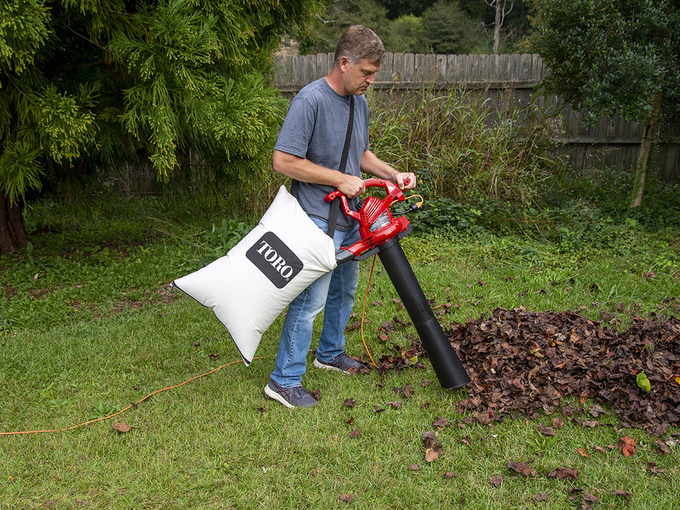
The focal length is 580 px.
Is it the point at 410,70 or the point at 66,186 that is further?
the point at 410,70

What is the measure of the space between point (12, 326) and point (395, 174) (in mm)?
3112

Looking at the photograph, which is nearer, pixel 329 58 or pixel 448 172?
pixel 448 172

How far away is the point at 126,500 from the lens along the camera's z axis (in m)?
2.51

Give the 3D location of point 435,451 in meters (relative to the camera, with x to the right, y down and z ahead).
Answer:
(0.47, 0.96, 2.80)

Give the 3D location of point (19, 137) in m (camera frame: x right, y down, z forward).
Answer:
(-2.48, -0.91, 4.53)

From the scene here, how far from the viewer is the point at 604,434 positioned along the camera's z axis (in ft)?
9.43

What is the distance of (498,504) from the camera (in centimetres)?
244

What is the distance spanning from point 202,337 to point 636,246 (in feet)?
14.3

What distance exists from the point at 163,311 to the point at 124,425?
5.50 ft

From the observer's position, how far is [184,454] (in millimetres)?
2819

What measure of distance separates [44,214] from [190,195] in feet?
5.91

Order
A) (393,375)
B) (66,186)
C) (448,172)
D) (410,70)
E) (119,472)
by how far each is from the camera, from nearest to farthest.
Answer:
(119,472) → (393,375) → (66,186) → (448,172) → (410,70)

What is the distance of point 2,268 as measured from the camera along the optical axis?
5.35 metres

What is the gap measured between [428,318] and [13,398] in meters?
2.42

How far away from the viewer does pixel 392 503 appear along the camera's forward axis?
8.18ft

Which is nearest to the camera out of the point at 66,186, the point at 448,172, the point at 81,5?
the point at 81,5

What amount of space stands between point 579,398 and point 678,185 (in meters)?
6.30

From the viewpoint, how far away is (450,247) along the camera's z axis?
19.3 feet

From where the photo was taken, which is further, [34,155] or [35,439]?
[34,155]

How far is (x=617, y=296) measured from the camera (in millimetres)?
4677

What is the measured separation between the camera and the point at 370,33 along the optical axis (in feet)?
8.93

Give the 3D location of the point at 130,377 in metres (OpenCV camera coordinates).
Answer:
(-1.29, 0.76, 3.58)
